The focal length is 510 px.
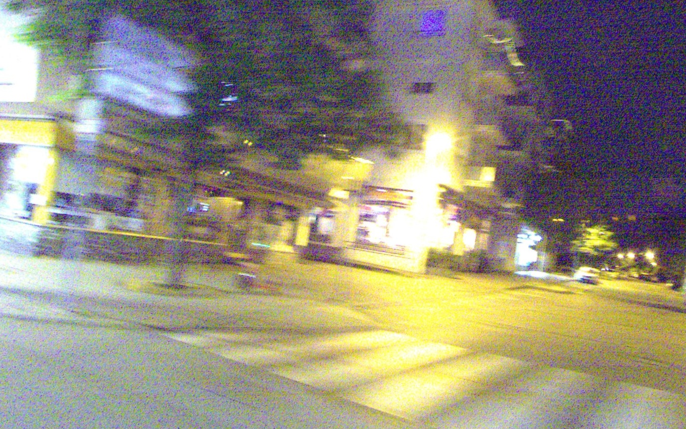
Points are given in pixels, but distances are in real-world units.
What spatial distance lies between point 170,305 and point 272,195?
324 inches

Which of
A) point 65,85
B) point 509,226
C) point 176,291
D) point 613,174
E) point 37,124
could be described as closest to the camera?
point 176,291

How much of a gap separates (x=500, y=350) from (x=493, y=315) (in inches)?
216

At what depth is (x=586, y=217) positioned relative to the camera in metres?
28.0

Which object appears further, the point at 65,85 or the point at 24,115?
the point at 24,115

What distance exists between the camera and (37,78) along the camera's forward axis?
11.2 m

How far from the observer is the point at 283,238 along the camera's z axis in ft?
65.9

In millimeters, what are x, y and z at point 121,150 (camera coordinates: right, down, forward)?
(-4983, -1361, 12055)

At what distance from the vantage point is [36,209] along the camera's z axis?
498 inches

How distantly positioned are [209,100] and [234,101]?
0.62m

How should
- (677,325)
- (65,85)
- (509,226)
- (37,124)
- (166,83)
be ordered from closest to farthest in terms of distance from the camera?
1. (166,83)
2. (65,85)
3. (37,124)
4. (677,325)
5. (509,226)

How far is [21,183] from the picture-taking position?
13.1m

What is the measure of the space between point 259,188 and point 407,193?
38.8 feet

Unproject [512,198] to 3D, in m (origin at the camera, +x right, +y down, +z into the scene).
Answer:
(10.81, -0.97, 31.58)

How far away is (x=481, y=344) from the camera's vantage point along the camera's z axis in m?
8.76

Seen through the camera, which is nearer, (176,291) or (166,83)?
(166,83)

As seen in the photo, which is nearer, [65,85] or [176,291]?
[176,291]

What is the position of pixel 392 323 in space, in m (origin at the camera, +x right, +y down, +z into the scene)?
(1.02, 2.13, 10.19)

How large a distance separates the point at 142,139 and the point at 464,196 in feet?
71.2

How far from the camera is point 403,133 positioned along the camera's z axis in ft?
39.3

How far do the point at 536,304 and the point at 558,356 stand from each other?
1105cm

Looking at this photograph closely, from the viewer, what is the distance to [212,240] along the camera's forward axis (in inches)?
681

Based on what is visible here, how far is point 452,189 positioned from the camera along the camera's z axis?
2633 centimetres
